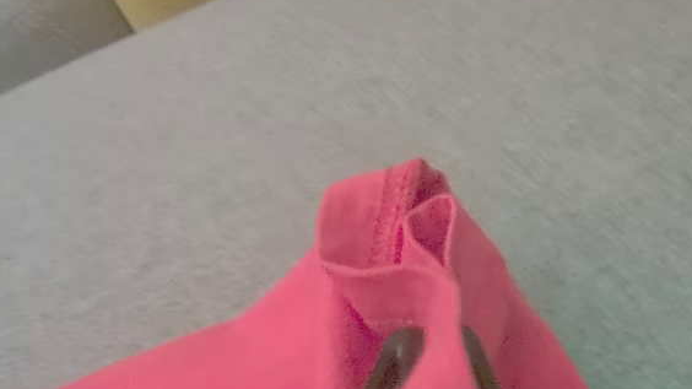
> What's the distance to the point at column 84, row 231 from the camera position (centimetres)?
20.3cm
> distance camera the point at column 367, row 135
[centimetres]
20.4cm
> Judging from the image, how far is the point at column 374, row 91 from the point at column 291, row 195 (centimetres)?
5.3cm
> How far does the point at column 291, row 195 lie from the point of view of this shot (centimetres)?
19.2cm
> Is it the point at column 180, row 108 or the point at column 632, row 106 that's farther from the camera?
the point at column 180, row 108
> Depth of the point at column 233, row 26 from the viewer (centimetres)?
28.8cm
